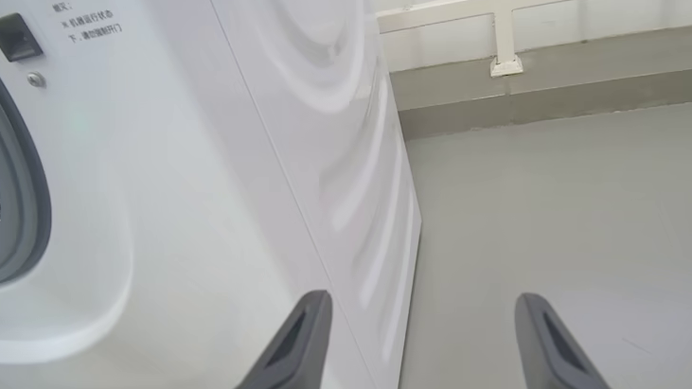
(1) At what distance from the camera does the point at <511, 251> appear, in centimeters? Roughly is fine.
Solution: 67 centimeters.
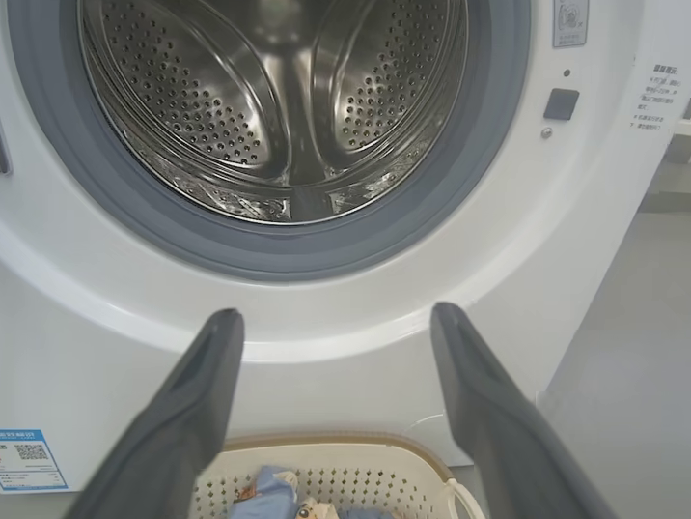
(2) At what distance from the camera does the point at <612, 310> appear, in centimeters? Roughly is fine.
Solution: 91 centimeters.
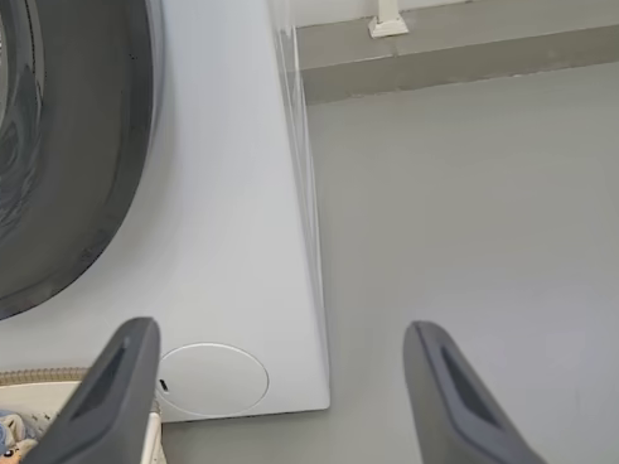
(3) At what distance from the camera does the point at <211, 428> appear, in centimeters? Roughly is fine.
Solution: 61 centimeters.
